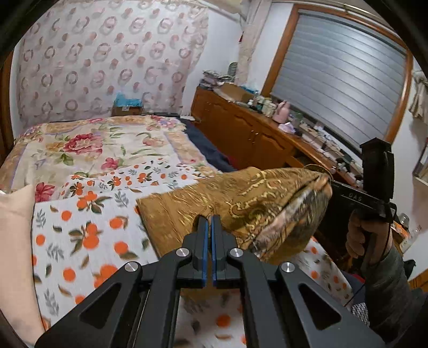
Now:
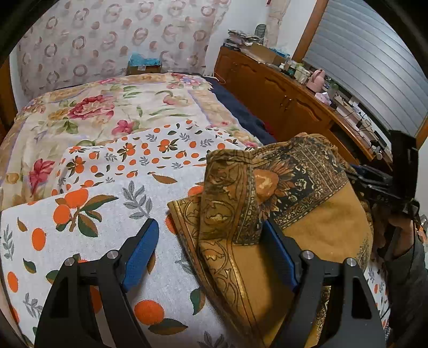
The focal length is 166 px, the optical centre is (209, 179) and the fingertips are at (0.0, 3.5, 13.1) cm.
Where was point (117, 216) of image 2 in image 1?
[111, 205]
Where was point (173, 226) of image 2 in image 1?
[138, 211]
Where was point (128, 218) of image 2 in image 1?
[116, 206]
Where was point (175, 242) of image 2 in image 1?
[138, 217]
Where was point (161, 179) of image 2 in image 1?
[135, 191]
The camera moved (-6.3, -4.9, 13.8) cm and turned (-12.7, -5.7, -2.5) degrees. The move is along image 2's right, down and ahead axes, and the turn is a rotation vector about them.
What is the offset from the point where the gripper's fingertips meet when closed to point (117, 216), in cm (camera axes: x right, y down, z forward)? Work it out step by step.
Same point in image 1: (111, 205)
Lens distortion: noticeable, but triangulation still works here
Without the rotation = (111, 205) rotated by (12.7, 5.7, 2.5) degrees = (133, 164)
Disparity in y = 164 − 216 = -52 px
Pixels from centre = 164 − 179 = -15 px
Depth = (focal length × move down − pixels from centre × move ahead) ÷ disparity = (166 × (-4.9) − (-15) × 13.8) ÷ (-52) = (-813.4 − (-207)) ÷ (-52) = -606.4 ÷ (-52) = 11.7 cm
Right of the camera ≈ -7.5 cm
Down from the camera ≈ 3.0 cm
From the fingertips = (right, down, depth) − fingertips = (-7.5, 3.0, 11.7) − (0.0, 3.5, 13.1) = (-7.5, -0.5, -1.4) cm
Between the fingers? no
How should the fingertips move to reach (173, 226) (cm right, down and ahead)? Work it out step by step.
Same point in image 1: (138, 211)
Lens distortion: small
Without the rotation = (138, 211) rotated by (12.7, 5.7, 2.5) degrees = (157, 171)
Disparity in y = 171 − 226 = -55 px
Pixels from centre = 171 − 179 = -8 px
Depth = (focal length × move down − pixels from centre × move ahead) ÷ disparity = (166 × (-4.9) − (-8) × 13.8) ÷ (-55) = (-813.4 − (-110.4)) ÷ (-55) = -703 ÷ (-55) = 12.8 cm
Right of the camera ≈ -2.9 cm
Down from the camera ≈ 3.8 cm
From the fingertips = (right, down, depth) − fingertips = (-2.9, 3.8, 12.8) − (0.0, 3.5, 13.1) = (-2.9, 0.3, -0.3) cm
Between the fingers? maybe
